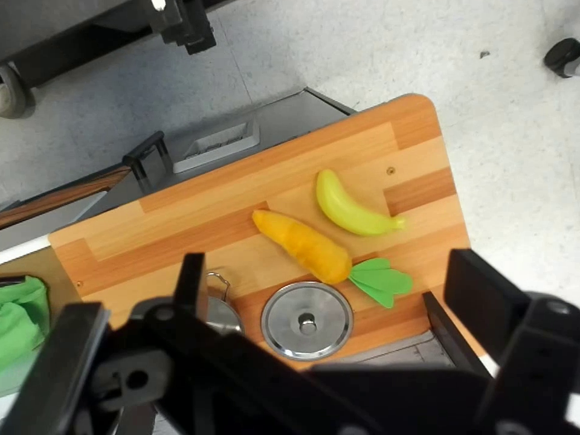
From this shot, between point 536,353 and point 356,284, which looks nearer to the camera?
point 536,353

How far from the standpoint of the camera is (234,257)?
0.45 metres

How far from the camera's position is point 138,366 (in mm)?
110

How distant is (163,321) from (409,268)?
0.39 meters

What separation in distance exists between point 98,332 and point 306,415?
0.06 metres

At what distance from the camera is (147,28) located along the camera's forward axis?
832 millimetres

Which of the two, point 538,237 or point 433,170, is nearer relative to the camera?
point 433,170

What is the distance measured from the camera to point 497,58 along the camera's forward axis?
0.96m

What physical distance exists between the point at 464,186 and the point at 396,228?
0.68 m

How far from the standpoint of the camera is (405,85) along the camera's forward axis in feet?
3.14

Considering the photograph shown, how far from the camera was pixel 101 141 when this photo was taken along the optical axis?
0.94 m

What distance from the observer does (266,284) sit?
459 millimetres

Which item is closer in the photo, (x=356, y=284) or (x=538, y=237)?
(x=356, y=284)

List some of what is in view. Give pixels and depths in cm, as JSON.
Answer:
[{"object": "lid", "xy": [307, 321], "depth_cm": 46.2}, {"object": "banana", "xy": [350, 212], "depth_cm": 42.5}, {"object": "carrot", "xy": [310, 249], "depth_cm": 41.5}]

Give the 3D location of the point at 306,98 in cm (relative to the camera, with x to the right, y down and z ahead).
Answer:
(2.7, -21.0, 78.6)

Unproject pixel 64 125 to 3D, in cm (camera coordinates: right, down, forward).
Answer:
(-48.5, -19.8, 92.0)

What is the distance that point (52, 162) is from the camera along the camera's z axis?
946 mm

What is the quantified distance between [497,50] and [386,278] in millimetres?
725
